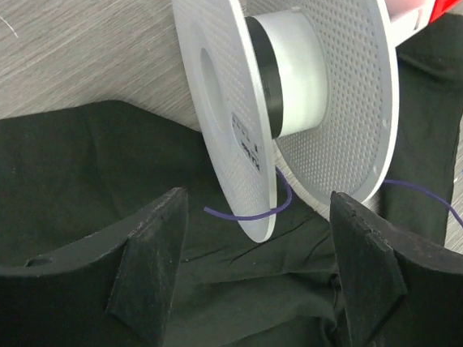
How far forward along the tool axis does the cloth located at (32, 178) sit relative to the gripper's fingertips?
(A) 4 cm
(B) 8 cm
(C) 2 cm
(B) 8 cm
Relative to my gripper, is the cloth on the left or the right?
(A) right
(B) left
(B) left
